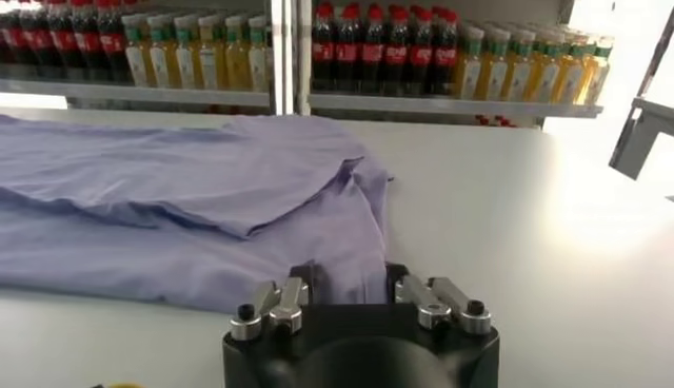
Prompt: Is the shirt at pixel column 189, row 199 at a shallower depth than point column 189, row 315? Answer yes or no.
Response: No

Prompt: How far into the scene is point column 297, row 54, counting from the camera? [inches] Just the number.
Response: 37.8

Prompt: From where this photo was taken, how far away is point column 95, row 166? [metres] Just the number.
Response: 0.377

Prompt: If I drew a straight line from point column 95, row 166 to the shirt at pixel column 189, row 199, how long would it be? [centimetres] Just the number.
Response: 15.4

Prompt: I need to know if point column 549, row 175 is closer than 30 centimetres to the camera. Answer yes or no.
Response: No

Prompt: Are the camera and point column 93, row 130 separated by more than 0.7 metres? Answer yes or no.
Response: No

